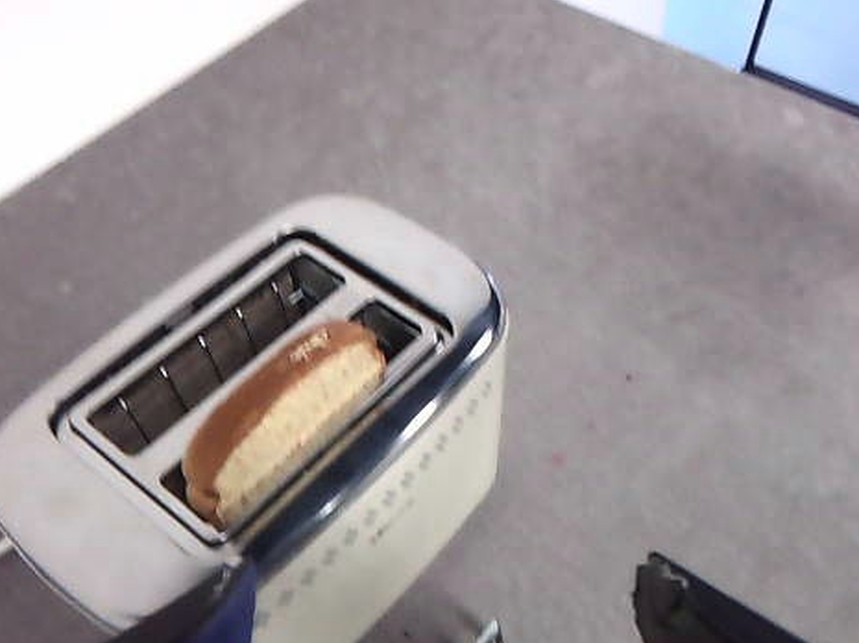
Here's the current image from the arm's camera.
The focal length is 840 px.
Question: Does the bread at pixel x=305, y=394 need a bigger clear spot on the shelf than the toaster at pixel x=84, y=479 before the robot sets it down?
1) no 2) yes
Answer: 1) no

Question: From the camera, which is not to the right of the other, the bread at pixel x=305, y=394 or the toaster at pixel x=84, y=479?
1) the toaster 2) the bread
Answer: 1) the toaster

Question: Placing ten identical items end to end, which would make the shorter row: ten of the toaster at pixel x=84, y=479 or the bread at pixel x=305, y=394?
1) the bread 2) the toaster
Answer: 1) the bread

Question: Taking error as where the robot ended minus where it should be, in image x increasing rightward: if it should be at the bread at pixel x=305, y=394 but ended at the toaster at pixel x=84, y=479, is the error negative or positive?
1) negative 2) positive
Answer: 1) negative

